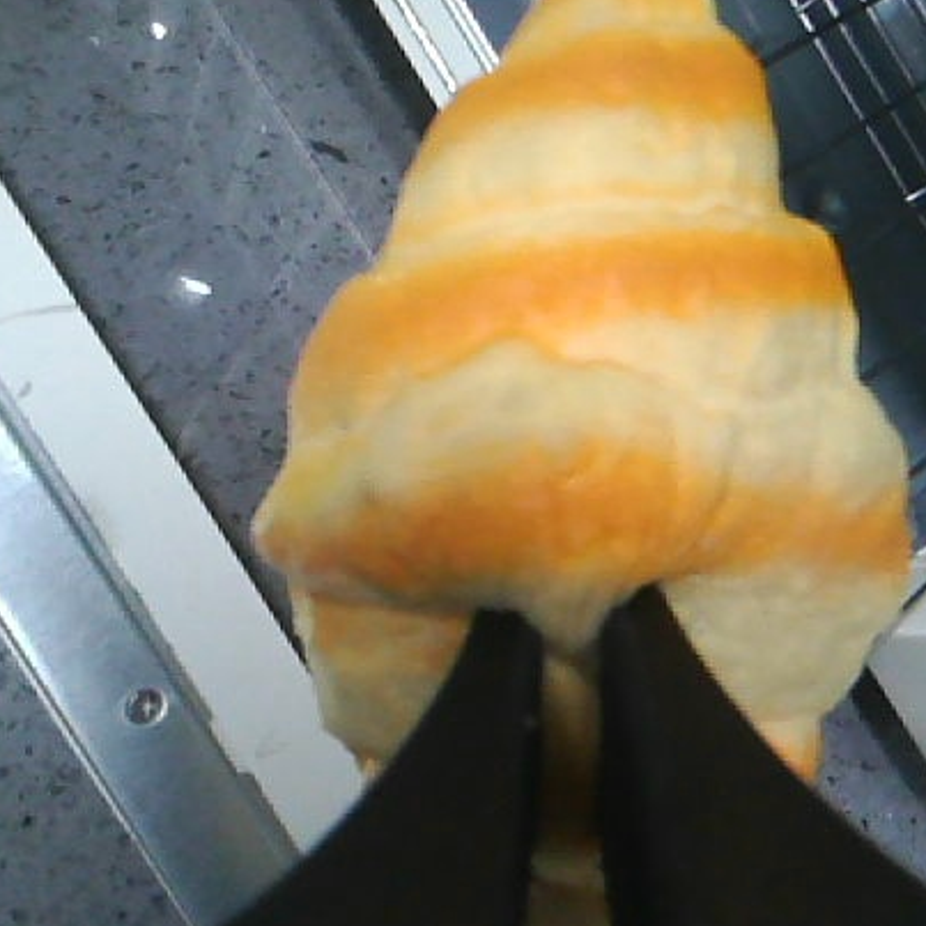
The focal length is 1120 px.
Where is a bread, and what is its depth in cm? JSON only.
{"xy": [584, 391], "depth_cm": 10.7}
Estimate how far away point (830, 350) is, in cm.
12.2
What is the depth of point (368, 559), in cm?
10.8
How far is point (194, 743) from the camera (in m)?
0.202
